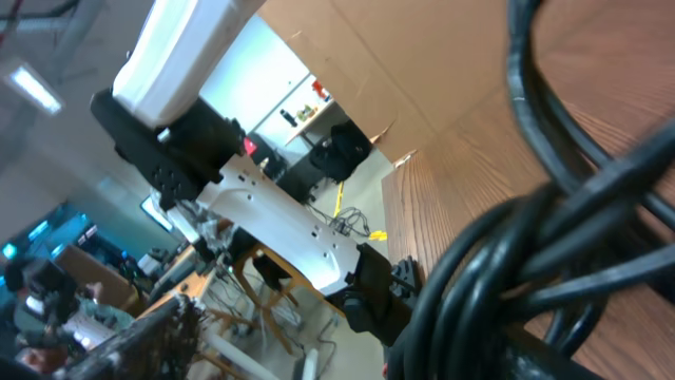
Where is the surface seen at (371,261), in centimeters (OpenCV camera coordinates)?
(4.7, 9.2, 43.4)

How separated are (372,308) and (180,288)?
182.2 centimetres

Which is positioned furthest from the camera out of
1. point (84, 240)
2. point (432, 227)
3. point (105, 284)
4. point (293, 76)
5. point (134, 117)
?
point (84, 240)

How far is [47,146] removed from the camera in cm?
374.5

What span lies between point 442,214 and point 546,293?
0.600 m

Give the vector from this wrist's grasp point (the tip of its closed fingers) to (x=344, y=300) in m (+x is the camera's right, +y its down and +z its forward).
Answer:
(0.012, 0.104, 0.330)

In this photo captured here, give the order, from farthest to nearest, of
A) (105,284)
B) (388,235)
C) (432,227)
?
(105,284), (388,235), (432,227)

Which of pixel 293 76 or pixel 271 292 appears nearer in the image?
pixel 271 292

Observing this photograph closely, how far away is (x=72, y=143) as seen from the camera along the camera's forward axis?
3.764 metres

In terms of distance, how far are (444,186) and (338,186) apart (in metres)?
3.236

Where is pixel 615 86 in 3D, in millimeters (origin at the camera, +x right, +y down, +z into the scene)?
(466, -170, 564)

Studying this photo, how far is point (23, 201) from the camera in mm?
3894

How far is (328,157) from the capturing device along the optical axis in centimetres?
379.6

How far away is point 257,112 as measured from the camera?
3999 mm

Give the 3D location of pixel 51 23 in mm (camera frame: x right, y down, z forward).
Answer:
(-2610, -1514, 3132)

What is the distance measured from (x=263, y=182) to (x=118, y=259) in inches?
179.87

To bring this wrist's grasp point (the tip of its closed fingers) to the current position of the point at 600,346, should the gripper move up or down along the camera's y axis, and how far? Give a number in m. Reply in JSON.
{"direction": "down", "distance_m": 0.117}

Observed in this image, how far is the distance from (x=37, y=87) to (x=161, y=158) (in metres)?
4.246

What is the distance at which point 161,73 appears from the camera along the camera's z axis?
288mm

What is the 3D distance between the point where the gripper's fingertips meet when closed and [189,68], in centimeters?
26.1

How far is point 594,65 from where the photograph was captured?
2.103 ft

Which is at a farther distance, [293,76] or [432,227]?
[293,76]

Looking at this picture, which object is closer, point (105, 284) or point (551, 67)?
point (551, 67)

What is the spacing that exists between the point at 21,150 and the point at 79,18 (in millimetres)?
1604

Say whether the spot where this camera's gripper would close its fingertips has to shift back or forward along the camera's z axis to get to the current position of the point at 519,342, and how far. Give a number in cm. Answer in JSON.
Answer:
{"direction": "back", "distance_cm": 2.7}

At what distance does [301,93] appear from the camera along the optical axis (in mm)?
3889

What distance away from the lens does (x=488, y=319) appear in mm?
78
